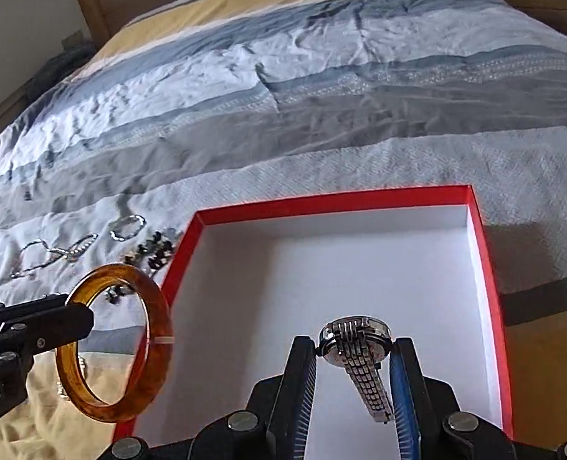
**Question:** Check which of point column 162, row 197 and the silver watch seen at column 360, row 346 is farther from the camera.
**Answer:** Point column 162, row 197.

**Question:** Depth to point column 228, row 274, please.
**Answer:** 29.2cm.

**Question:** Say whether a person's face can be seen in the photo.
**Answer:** No, no person's face can be seen.

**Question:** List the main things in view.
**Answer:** Watch, amber bangle, other jewellery, red-rimmed box, striped bedding, gripper parts

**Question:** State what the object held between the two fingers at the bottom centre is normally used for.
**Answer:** It is normally worn on the wrist to tell the time.

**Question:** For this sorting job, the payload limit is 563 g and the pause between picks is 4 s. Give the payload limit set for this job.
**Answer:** 563 g

